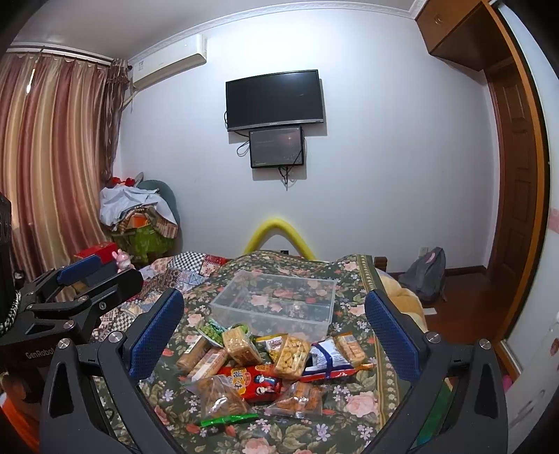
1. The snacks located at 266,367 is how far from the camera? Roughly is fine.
Depth: 31 centimetres.
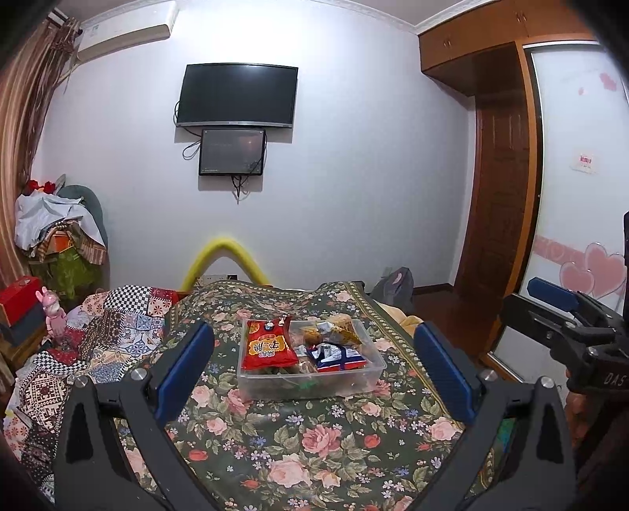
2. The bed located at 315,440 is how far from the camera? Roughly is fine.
Depth: 28 centimetres.
